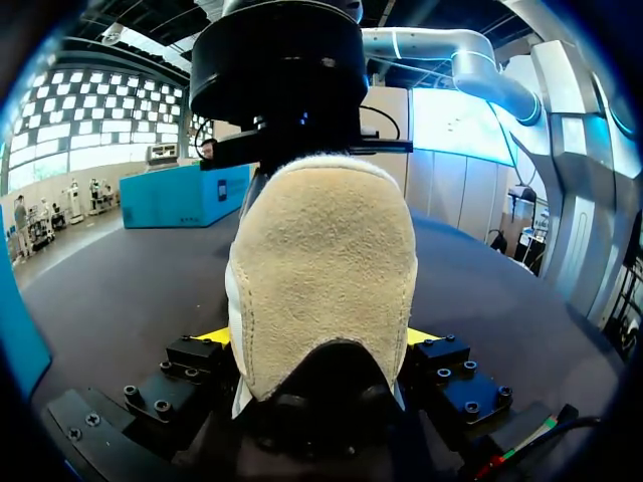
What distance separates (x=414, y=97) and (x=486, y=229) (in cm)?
184.9

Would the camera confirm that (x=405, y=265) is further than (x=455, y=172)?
No

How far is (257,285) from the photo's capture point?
61mm

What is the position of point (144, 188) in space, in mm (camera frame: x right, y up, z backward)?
(-426, 141, -371)

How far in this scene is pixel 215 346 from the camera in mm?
74

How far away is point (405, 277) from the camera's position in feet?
0.209

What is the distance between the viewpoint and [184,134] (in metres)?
4.642

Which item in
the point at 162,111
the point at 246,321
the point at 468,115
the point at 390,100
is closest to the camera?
the point at 246,321

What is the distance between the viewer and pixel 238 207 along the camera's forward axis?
0.628 metres

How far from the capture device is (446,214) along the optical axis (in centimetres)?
218.5

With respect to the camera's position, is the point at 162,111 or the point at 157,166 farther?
the point at 162,111

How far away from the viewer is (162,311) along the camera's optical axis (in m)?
0.154

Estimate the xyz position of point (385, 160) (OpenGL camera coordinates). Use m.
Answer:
(0.688, 0.901, -2.026)

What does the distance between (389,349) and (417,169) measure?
7.693 feet

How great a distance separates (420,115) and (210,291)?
2.171 meters

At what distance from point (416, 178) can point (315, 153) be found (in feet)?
7.489

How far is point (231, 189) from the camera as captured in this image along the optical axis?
556 millimetres

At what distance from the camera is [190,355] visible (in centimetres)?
6.4

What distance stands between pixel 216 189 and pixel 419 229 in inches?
19.60

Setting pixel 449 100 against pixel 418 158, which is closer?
pixel 449 100

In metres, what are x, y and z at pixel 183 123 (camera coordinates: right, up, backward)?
(-4.006, 3.620, -4.509)

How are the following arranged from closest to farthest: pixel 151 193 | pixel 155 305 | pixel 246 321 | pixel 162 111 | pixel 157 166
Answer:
pixel 246 321, pixel 155 305, pixel 151 193, pixel 157 166, pixel 162 111

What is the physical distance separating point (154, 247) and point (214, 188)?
21.0cm
